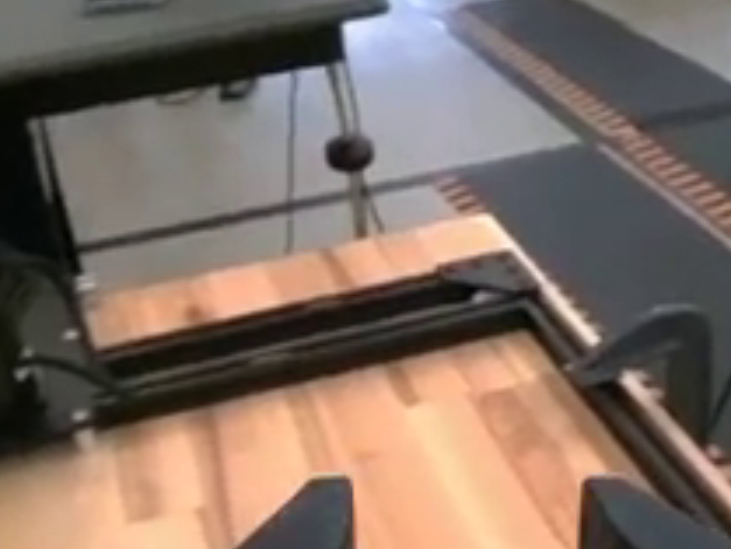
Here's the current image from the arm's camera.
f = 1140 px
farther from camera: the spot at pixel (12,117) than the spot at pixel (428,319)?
yes

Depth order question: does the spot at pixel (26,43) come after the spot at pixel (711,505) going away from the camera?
yes

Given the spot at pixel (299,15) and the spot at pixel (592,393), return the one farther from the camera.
the spot at pixel (299,15)

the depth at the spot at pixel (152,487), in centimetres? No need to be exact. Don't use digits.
sixty-nine centimetres

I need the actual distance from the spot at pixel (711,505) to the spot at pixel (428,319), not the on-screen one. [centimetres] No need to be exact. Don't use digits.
twenty-six centimetres

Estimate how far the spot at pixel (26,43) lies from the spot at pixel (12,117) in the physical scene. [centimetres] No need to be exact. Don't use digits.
seven centimetres

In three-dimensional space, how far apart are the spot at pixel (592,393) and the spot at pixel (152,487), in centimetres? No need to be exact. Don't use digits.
twenty-eight centimetres

